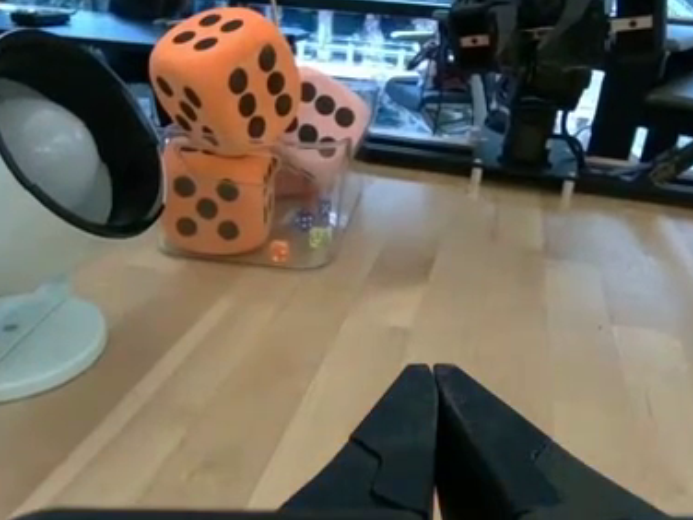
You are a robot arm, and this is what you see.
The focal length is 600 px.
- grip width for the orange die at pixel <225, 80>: 4.5 inches
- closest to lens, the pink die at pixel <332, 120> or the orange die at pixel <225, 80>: The orange die
